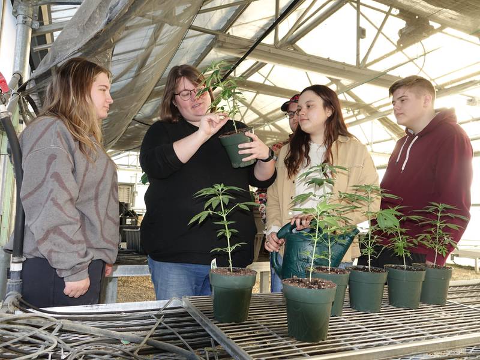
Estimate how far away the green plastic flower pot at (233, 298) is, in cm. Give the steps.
Edge pixels: (233, 267), (233, 323)
Actual size ≈ 11.5 cm
Size in pixels = 323 - 267 = 56 px
Focal length ≈ 350 px
Depth = focal length · actual size / size in pixels = 350 · 11.5 / 56 = 71.9 cm
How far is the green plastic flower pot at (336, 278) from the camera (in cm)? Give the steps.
Edge pixels: (331, 267), (331, 316)
Actual size ≈ 11.3 cm
Size in pixels = 316 - 267 = 49 px
Depth = focal length · actual size / size in pixels = 350 · 11.3 / 49 = 80.7 cm
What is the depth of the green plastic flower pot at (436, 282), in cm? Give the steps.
Edge pixels: (439, 266), (433, 305)
Actual size ≈ 10.6 cm
Size in pixels = √((439 - 433)² + (305 - 266)²) = 39 px
Depth = focal length · actual size / size in pixels = 350 · 10.6 / 39 = 95.1 cm
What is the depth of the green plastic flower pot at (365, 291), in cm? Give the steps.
Edge pixels: (367, 266), (367, 312)
Actual size ≈ 11.0 cm
Size in pixels = 312 - 266 = 46 px
Depth = focal length · actual size / size in pixels = 350 · 11.0 / 46 = 83.7 cm
